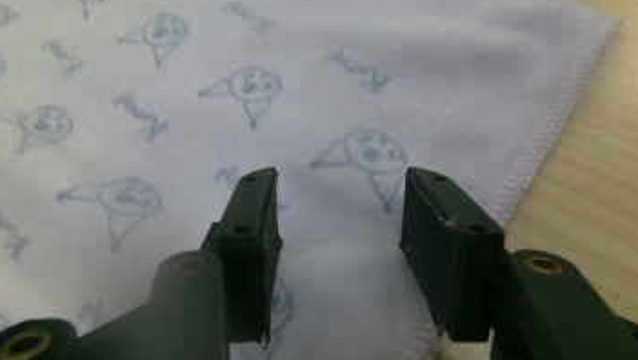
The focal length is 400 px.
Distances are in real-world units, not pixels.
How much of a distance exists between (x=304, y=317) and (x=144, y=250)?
0.048 m

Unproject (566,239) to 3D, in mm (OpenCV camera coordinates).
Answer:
(70, 17, 114)

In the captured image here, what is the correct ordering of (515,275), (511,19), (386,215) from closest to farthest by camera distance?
(515,275) < (386,215) < (511,19)

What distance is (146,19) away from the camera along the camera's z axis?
0.169 meters

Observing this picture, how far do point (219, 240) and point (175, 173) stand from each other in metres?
0.062

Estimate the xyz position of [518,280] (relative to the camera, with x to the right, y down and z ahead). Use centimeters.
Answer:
(3.1, 1.6, 6.3)

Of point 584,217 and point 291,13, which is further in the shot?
point 291,13

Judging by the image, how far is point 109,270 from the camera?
0.335 ft

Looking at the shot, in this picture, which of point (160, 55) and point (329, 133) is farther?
point (160, 55)

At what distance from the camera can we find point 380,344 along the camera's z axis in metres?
0.088

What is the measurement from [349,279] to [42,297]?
80 millimetres

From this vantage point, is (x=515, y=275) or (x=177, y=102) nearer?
(x=515, y=275)

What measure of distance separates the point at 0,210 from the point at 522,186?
156 mm

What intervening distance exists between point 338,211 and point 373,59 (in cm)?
6.5

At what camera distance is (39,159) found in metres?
0.131

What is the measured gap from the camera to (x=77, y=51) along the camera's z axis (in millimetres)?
165

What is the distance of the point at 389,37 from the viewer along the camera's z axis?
0.144m

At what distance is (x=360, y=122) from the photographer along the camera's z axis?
12.3cm

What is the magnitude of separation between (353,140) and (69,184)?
0.295 feet

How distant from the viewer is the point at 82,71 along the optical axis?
0.525 feet

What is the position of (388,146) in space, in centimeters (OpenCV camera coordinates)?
(2.0, -1.0, 11.5)

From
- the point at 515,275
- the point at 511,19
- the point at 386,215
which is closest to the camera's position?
the point at 515,275

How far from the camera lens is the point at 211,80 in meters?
0.147
